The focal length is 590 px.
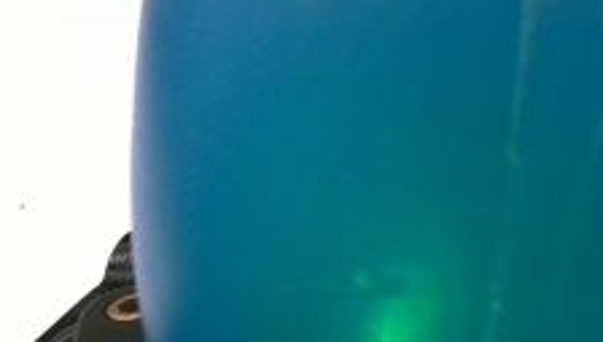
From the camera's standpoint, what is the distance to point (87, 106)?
0.251 m

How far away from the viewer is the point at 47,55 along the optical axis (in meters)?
0.268

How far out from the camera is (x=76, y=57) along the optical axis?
26.5cm

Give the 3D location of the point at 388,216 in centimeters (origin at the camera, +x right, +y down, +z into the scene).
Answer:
(0.7, 0.4, 4.7)

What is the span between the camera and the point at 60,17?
10.97 inches

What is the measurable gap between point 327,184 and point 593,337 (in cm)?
2.6

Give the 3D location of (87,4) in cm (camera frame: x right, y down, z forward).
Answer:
(-9.3, -7.4, 28.0)

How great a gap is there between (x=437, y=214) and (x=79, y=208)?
20.3 cm

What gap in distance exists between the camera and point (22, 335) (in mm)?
206

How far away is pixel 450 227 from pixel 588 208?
0.036ft

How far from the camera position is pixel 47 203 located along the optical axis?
9.09 inches

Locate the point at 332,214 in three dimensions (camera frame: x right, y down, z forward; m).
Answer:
(0.003, 0.004, 0.049)

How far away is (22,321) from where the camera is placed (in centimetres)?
20.8

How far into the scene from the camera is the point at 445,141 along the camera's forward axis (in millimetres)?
45

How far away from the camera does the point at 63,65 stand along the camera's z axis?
26.4 cm

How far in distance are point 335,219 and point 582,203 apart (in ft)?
0.066
